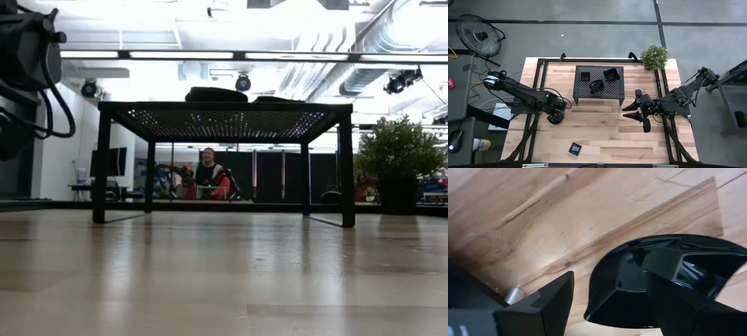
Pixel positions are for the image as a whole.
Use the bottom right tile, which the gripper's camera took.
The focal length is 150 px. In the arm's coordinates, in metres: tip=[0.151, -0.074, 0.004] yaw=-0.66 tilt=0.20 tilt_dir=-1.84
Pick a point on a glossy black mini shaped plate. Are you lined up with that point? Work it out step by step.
Glossy black mini shaped plate: pixel (635, 290)
Spot straight below the gripper: (611, 276)
Error right in the picture ≈ 0.017 m
Error up in the picture ≈ -0.009 m
Picture right, in the arm's axes = (cos(yaw), sin(yaw)) = (cos(-0.66), sin(-0.66)) = (0.790, -0.613)
Picture up, in the arm's axes = (-sin(yaw), cos(yaw)) = (0.613, 0.790)
Move = error right * picture right + error up * picture up = 0.017 * (0.790, -0.613) + (-0.009) * (0.613, 0.790) = (0.008, -0.018) m
New position = tip + move = (0.151, -0.074) + (0.008, -0.018) = (0.159, -0.092) m
Length of the move = sqrt(0.008^2 + (-0.018)^2) = 0.01970 m
Lined up (within 0.02 m)? 0.01970 < 0.02, so yes
